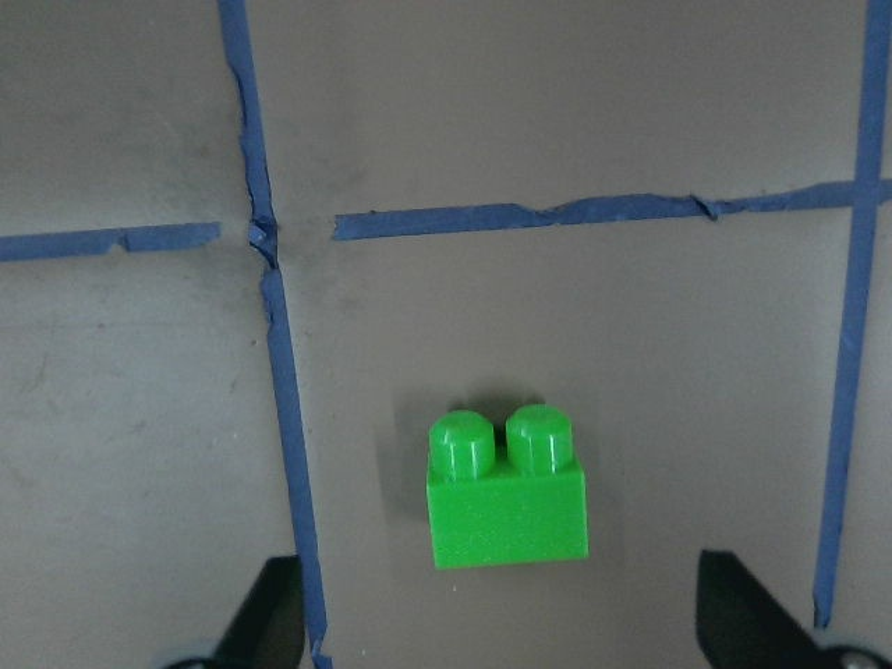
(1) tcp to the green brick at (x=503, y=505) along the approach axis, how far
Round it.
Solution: around 10 centimetres
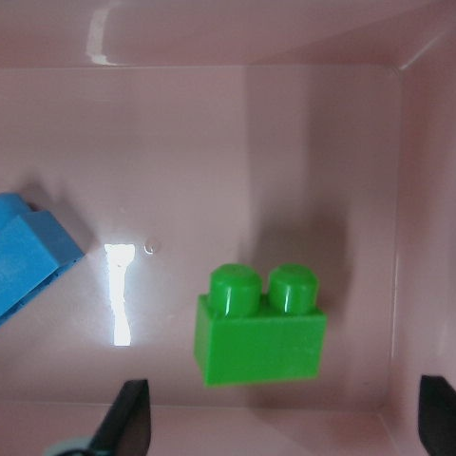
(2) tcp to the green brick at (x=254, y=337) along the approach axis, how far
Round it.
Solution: around 4 centimetres
